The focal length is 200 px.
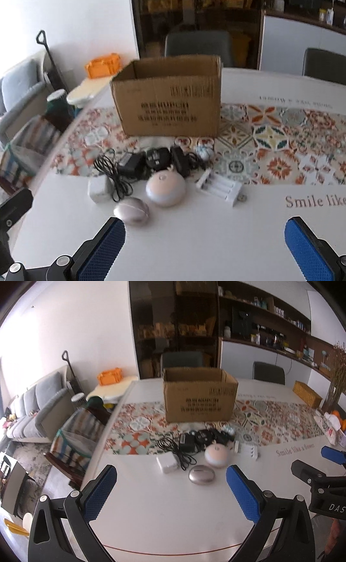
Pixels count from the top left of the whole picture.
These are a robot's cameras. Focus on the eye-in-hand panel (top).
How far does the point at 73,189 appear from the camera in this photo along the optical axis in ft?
1.291

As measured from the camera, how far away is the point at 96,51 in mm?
1736

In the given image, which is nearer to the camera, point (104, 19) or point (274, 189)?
point (274, 189)

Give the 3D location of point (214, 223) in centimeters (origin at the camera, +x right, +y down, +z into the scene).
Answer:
(6.4, 13.5, 29.6)

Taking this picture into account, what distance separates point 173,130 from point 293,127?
1.016ft

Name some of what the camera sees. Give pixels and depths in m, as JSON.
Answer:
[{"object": "patterned runner", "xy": [282, 138], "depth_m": 0.427}, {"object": "dining table", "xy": [234, 263], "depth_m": 0.240}]

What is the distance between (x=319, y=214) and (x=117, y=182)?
0.384m

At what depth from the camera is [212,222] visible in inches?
11.75

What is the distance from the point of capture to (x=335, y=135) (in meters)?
0.411

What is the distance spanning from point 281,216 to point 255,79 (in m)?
0.569

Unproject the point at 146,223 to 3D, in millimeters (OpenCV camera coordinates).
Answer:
(-48, 139, 313)

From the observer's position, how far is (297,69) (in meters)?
1.068

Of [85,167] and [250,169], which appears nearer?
[250,169]

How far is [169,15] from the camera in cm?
120.1

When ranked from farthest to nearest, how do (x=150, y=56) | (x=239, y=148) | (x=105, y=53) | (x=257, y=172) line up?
(x=105, y=53) → (x=150, y=56) → (x=239, y=148) → (x=257, y=172)

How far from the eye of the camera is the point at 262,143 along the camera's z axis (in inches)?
16.63

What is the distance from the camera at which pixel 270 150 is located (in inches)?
15.79

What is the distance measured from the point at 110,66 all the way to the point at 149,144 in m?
1.392
